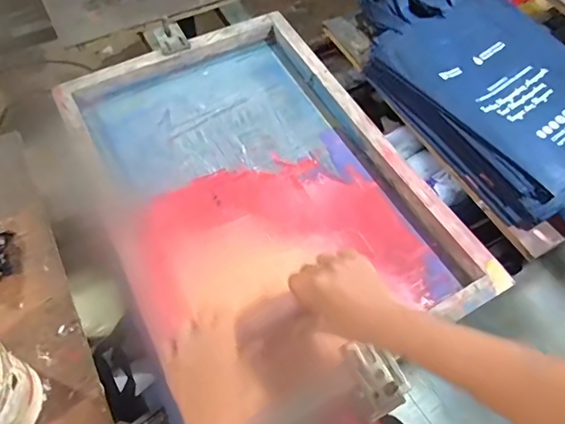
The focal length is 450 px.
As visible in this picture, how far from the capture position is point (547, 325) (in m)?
1.629

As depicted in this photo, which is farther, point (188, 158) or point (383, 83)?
point (383, 83)

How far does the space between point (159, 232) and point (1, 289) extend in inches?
9.06

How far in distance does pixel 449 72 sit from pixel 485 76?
0.061 meters

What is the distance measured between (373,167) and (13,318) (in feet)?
1.910

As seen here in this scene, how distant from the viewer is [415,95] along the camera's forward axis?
815mm

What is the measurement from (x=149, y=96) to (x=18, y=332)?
1.430ft

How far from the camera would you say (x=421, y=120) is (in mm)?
818

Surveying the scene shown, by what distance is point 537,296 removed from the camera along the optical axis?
5.324 feet

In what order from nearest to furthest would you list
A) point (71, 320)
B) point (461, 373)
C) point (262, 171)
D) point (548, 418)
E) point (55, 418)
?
point (548, 418)
point (461, 373)
point (55, 418)
point (71, 320)
point (262, 171)

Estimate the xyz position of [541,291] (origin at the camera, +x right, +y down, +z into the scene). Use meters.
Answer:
(0.917, 0.281, 1.618)

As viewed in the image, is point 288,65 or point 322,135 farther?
point 288,65

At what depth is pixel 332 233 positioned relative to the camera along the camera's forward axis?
68.4 cm

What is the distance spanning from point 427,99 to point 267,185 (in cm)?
33.6

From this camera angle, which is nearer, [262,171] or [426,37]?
[262,171]

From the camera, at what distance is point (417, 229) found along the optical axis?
0.710 metres

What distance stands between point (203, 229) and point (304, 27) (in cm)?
213.1

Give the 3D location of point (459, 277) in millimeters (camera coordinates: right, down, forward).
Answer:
(259, 96, 665)

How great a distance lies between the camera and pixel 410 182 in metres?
0.692

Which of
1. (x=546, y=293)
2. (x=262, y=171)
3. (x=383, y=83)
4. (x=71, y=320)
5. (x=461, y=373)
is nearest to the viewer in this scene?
(x=461, y=373)

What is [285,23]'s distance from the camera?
2.879 ft

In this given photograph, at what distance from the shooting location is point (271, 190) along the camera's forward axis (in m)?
0.722

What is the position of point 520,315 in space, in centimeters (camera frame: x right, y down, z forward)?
(85.3, 37.0, 163.8)
